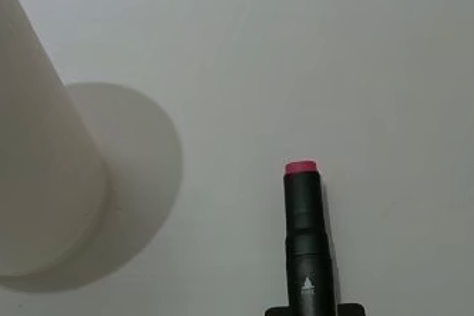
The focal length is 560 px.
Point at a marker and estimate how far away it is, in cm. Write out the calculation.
Location: (309, 266)
Endpoints: (290, 301), (334, 297)
Size in the image = sqrt((334 - 290)^2 + (301 - 297)^2) = 44 px
Real size ≈ 1.3 cm
Distance = focal length * real size / size in the image = 560 * 1.3 / 44 = 16.5 cm
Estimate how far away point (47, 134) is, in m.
0.169
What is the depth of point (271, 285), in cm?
20.4
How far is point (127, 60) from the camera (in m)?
0.255
